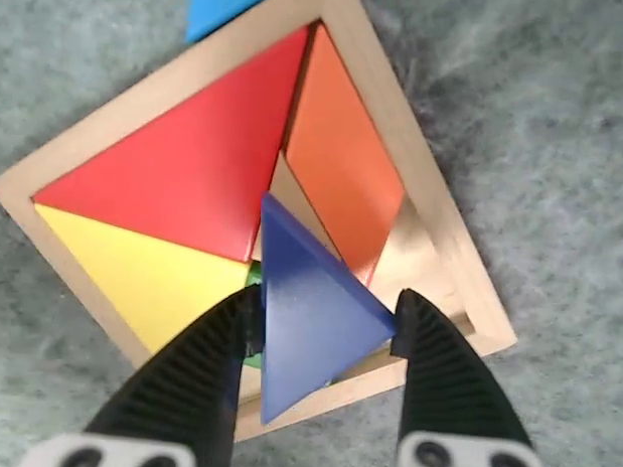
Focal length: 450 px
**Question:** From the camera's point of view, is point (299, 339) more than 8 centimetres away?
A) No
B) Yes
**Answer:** B

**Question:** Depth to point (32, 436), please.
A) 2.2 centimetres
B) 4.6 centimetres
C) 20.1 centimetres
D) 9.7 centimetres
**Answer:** C

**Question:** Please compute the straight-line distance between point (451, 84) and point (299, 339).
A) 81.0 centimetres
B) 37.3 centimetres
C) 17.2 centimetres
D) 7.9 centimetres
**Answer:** D

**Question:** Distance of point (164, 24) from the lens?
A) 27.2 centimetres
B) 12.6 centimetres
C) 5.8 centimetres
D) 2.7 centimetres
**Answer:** B

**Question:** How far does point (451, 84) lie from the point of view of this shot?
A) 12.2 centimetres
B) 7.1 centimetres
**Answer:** A

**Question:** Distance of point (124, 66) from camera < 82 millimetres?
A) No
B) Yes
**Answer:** A

